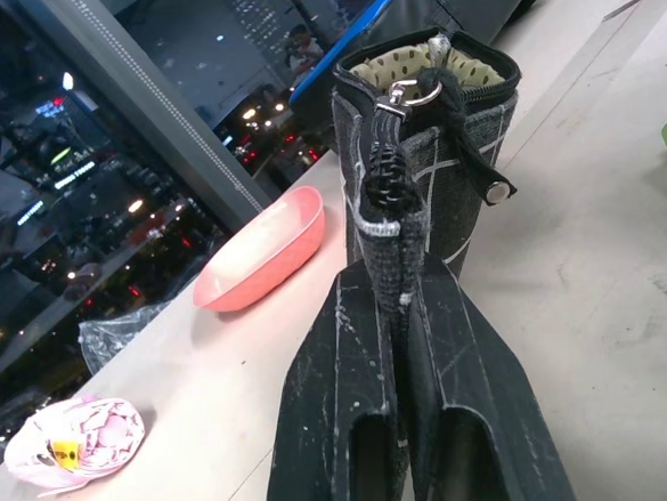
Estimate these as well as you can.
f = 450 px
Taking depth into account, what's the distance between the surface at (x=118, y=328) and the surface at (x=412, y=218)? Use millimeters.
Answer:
Roughly 871 mm.
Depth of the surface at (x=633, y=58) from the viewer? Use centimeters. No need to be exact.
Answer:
I'd estimate 29 cm.
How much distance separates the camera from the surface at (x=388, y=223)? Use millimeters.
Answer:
67 mm.
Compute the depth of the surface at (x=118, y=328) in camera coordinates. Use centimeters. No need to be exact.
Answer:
83 cm.
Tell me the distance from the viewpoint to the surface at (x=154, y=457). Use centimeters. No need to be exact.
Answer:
The surface at (x=154, y=457) sits about 29 cm away.
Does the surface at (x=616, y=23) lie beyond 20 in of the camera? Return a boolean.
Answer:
false
